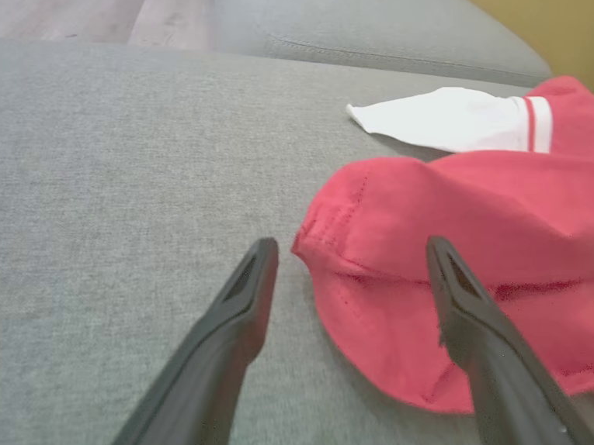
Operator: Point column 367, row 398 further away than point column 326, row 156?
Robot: no
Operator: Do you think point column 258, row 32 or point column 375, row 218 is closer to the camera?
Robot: point column 375, row 218
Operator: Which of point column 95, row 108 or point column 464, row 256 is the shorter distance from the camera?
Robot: point column 464, row 256
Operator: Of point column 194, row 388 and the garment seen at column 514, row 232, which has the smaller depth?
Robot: point column 194, row 388
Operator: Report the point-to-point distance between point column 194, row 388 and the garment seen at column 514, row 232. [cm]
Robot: 11.9cm
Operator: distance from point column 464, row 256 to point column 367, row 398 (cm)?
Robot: 6.3cm
